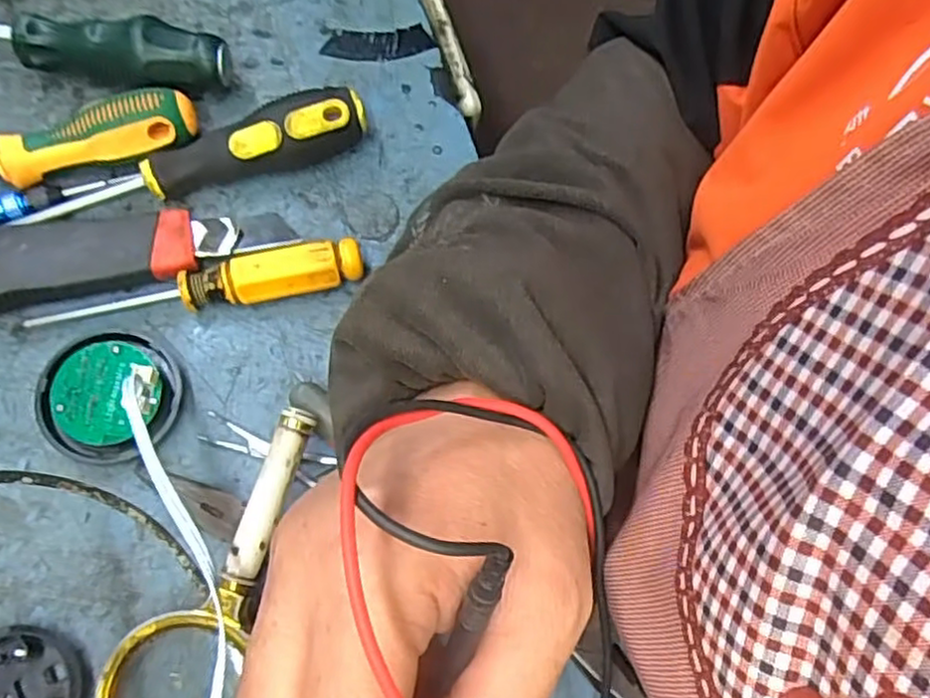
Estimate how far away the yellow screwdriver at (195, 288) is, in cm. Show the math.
Opposite edges: (20, 325), (364, 256)
Physical size across the view ≈ 15.4 cm
Apparent size = √((364 − 20)² + (325 − 256)²) = 351 px
Focal length ≈ 720 px
Depth = focal length × physical size / apparent size = 720 × 15.4 / 351 = 31.6 cm
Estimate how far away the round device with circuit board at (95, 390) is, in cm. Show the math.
Opposite edges: (35, 397), (185, 397)
Physical size across the view ≈ 6.4 cm
Apparent size = 185 − 35 = 150 px
Depth = focal length × physical size / apparent size = 720 × 6.4 / 150 = 30.7 cm
